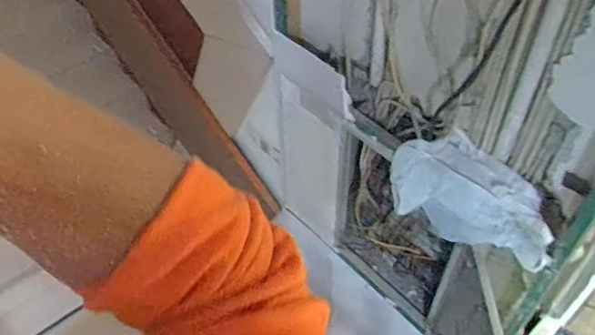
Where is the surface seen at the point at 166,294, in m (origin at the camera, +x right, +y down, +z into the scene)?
(-0.061, 0.058, 0.241)

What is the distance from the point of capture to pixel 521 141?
1.403 metres

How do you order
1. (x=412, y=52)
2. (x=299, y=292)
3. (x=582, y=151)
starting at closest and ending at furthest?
(x=299, y=292)
(x=582, y=151)
(x=412, y=52)

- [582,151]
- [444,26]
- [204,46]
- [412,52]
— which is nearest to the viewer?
[582,151]

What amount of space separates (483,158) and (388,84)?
1.246 feet

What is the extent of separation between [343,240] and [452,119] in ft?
2.850

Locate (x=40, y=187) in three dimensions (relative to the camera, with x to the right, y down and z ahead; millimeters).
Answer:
(-104, 8, 213)

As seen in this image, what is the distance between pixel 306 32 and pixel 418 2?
1.610 ft

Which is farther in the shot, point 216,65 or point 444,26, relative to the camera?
point 216,65

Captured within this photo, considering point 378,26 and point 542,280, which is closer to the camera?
point 542,280

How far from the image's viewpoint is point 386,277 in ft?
7.019

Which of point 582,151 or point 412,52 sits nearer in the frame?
point 582,151

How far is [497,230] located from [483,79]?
0.409 metres

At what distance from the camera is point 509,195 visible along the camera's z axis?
1426 mm

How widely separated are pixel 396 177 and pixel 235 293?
143.0 centimetres

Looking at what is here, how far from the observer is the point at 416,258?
198.4 centimetres

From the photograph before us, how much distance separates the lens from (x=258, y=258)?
0.259m

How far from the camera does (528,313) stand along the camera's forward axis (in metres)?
1.569

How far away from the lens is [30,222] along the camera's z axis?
0.712 ft

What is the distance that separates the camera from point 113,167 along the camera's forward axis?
0.745 feet

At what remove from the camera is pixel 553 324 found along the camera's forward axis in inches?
76.63

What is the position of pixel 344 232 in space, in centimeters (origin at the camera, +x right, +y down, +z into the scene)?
(19.4, 26.9, 217.1)

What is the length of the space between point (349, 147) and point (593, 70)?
85.6 centimetres
